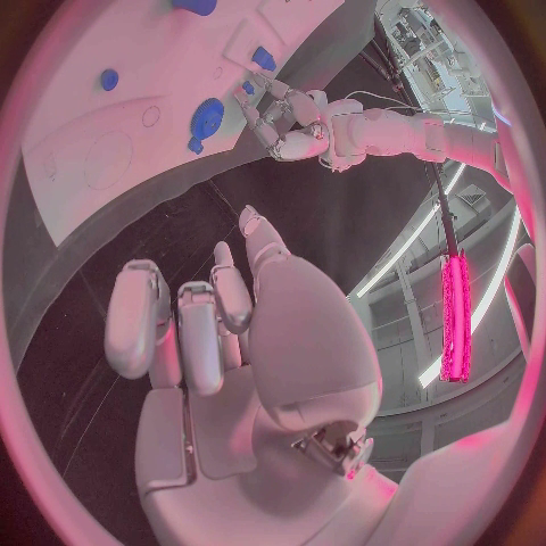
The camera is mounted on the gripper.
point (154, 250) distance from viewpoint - 62.0 cm
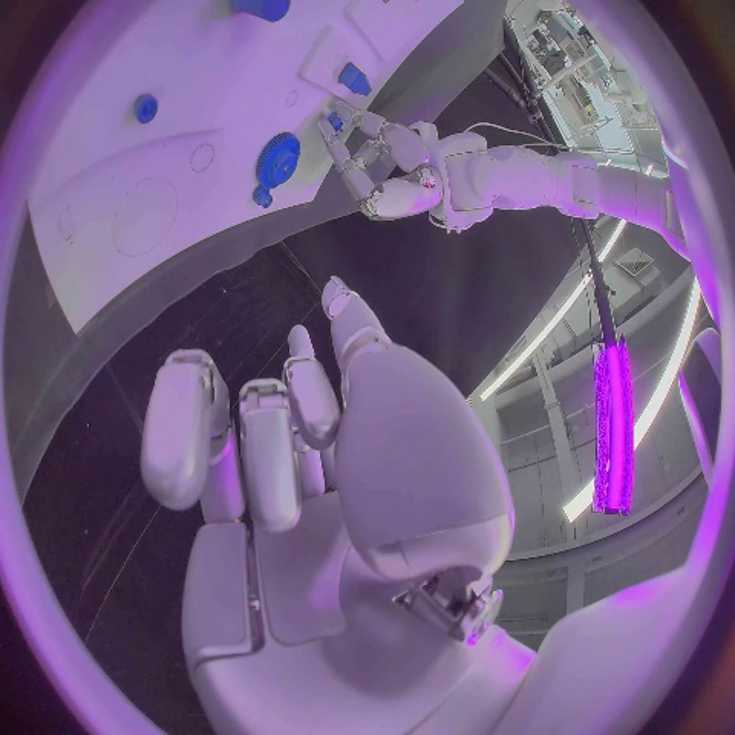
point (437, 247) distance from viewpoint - 80.2 cm
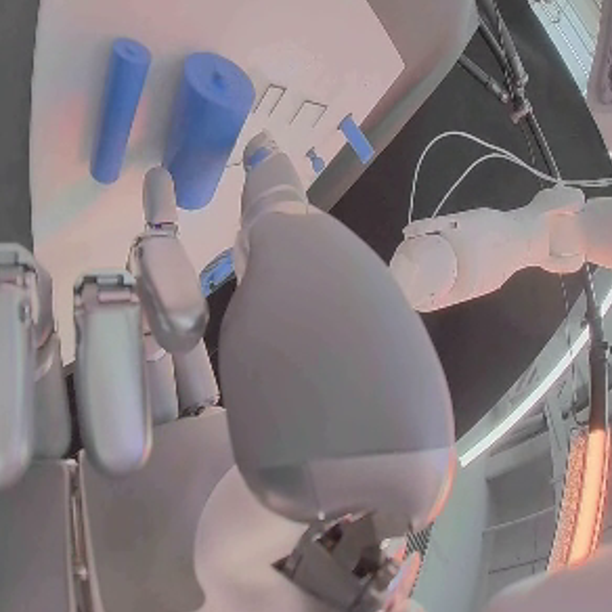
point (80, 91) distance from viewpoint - 6.5 cm
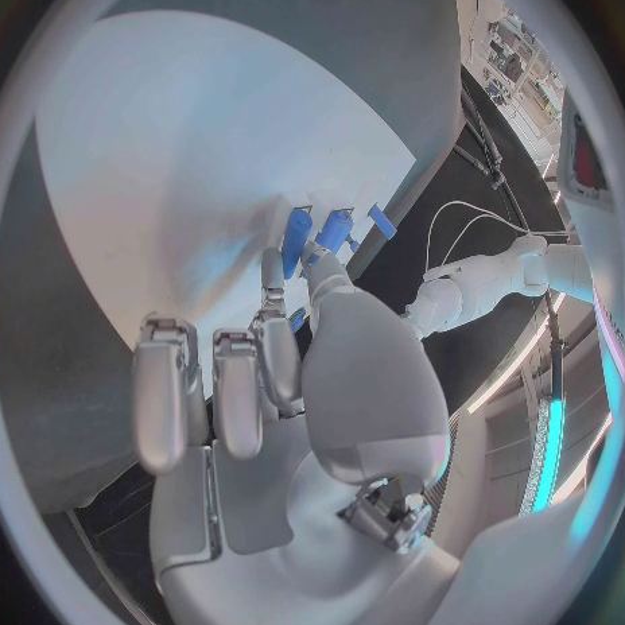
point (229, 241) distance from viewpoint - 10.1 cm
